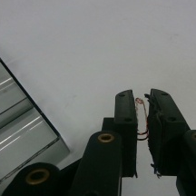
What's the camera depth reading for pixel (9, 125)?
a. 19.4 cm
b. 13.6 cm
a. 19.4 cm
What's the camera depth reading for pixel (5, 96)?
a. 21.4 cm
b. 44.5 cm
a. 21.4 cm
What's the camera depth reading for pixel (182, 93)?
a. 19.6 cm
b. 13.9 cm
a. 19.6 cm
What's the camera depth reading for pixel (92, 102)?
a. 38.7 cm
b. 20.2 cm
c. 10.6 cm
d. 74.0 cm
b. 20.2 cm
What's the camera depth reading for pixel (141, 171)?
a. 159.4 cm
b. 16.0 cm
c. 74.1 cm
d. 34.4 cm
b. 16.0 cm
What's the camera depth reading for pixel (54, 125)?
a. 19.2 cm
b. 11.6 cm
a. 19.2 cm
